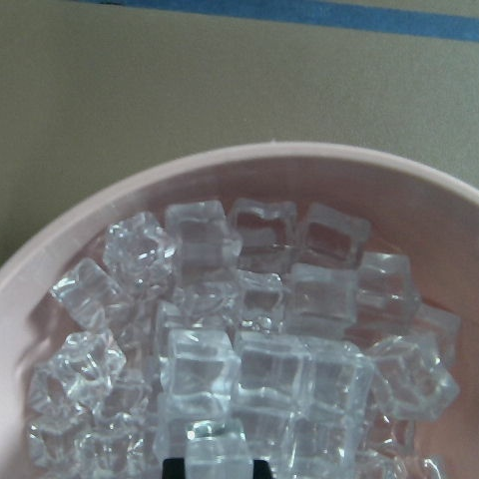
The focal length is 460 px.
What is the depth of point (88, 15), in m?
0.199
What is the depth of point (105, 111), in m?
0.205
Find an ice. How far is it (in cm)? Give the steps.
Location: (218, 453)
Edge pixels: (186, 449), (247, 449)
Size in pixels = 247 - 186 = 61 px
Physical size ≈ 2.0 cm
Distance from the camera = focal length × physical size / size in pixels = 460 × 2.0 / 61 = 15.1 cm
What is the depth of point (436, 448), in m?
0.186
